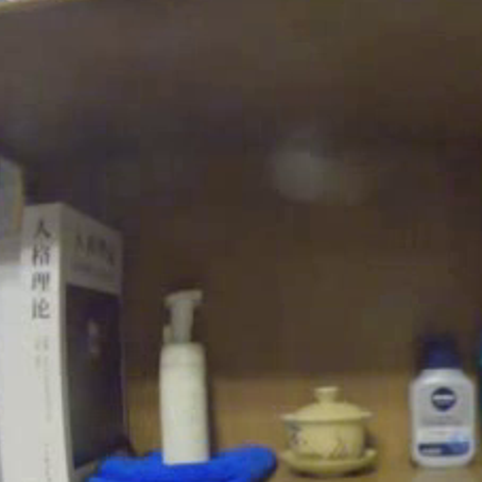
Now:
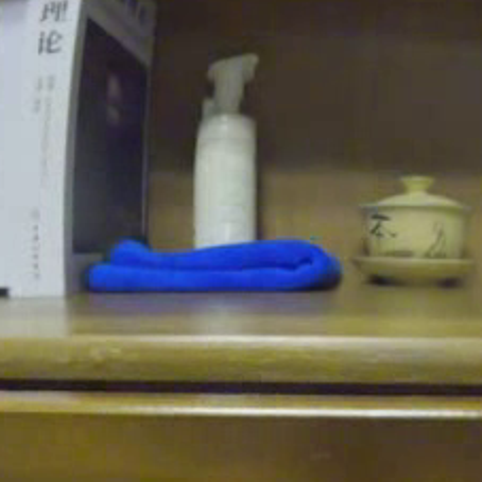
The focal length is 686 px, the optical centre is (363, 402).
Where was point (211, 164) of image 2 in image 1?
[171, 384]
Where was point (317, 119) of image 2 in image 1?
[251, 330]
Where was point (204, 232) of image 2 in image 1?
[169, 437]
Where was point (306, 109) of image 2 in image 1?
[243, 320]
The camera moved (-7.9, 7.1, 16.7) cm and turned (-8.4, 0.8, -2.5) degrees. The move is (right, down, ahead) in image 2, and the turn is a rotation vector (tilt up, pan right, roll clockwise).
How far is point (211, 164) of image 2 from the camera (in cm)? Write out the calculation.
Same point in image 1: (171, 384)
Lens distortion: too large to triangulate
Depth ≈ 45.8 cm
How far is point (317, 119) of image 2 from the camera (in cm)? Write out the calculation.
Same point in image 1: (251, 330)
Lens distortion: too large to triangulate
Depth ≈ 49.7 cm
